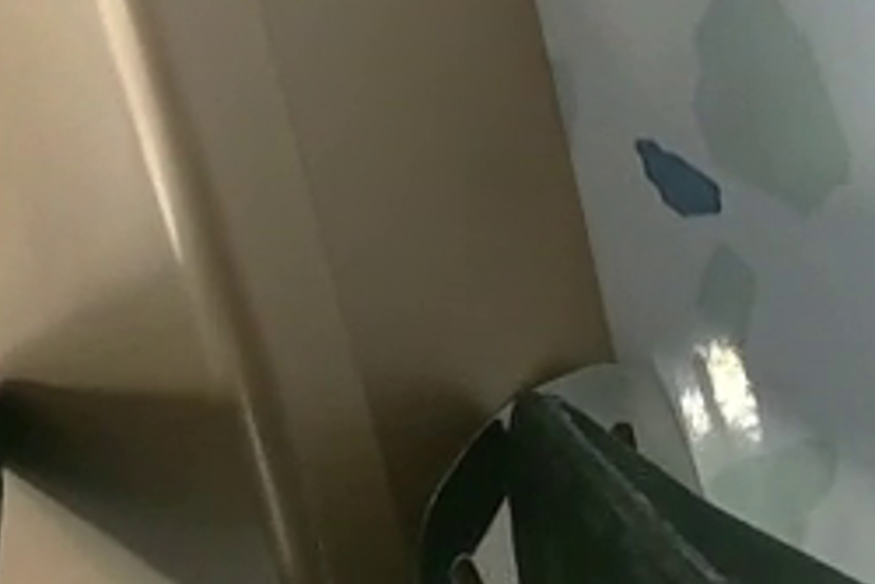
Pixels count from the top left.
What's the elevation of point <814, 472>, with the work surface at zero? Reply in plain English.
Its height is 0.0 inches.

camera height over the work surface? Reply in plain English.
The camera is at 4.8 inches.

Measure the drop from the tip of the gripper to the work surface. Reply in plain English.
The drop is 1.7 inches.

